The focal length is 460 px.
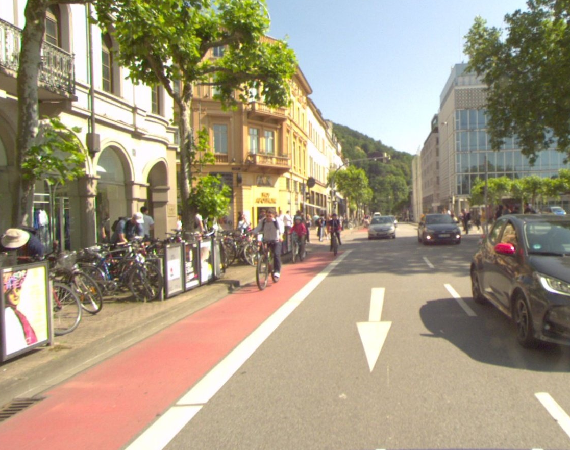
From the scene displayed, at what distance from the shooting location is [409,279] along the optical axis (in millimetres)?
11055

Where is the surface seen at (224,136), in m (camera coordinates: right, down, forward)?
(-5.11, -8.34, 46.01)

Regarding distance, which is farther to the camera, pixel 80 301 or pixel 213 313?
pixel 213 313

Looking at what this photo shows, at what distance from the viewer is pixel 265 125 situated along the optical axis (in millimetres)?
40165

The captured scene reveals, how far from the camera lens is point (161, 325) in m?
7.65

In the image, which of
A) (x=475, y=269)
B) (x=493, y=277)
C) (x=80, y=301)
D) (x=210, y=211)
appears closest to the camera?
(x=493, y=277)

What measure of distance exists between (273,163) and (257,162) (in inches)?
67.3

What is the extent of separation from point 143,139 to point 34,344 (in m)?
13.4

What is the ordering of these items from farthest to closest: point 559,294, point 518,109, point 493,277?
point 518,109, point 493,277, point 559,294

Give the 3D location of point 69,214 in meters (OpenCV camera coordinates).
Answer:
(-5.87, -0.32, 14.89)

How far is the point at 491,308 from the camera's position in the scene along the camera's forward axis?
230 inches

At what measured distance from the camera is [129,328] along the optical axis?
24.5ft

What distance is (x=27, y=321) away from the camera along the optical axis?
226 inches

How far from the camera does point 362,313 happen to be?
7662mm

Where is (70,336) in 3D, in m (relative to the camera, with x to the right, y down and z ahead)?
(-2.74, 1.49, 7.00)

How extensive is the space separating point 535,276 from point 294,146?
40.7m

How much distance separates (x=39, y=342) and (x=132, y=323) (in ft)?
6.61

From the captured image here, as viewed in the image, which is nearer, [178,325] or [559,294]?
[559,294]

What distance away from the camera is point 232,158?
3856cm

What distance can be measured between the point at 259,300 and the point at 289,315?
1.83m

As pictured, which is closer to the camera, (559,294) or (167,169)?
(559,294)

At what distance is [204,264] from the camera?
417 inches

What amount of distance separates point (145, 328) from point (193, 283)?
2535mm
